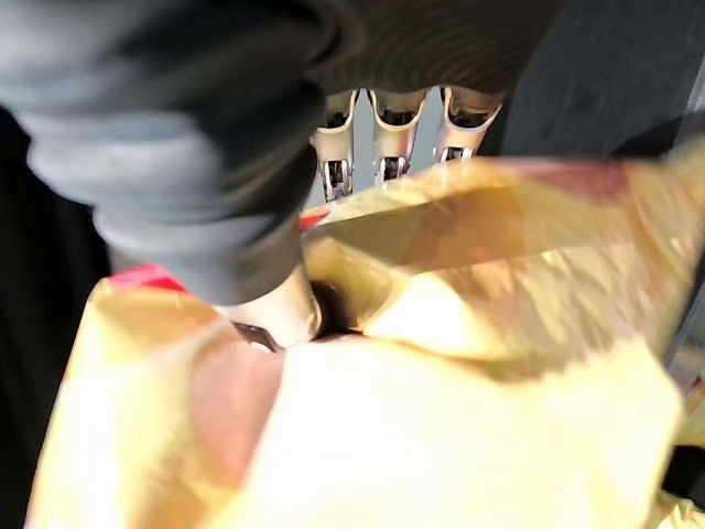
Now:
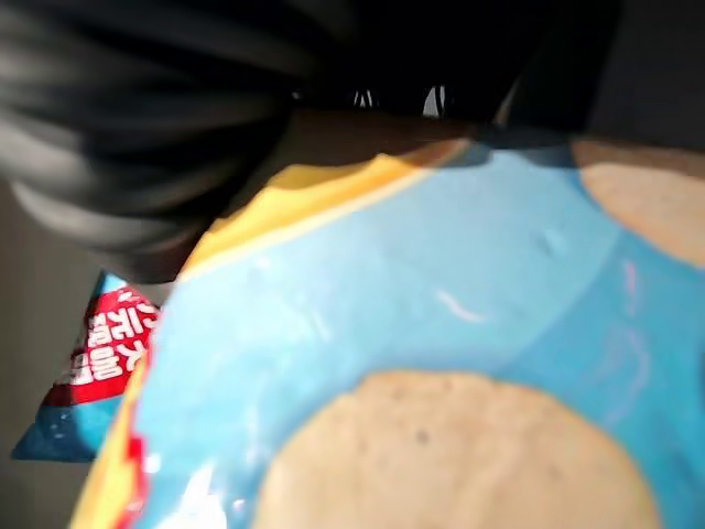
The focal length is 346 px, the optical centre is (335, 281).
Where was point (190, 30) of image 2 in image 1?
on the gripper
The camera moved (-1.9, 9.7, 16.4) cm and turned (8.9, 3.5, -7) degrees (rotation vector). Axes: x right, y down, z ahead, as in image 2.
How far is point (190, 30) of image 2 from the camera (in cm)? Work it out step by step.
Match in image 1: it moves with the camera, so can't triangulate
Depth by eye ≈ 4.5 cm
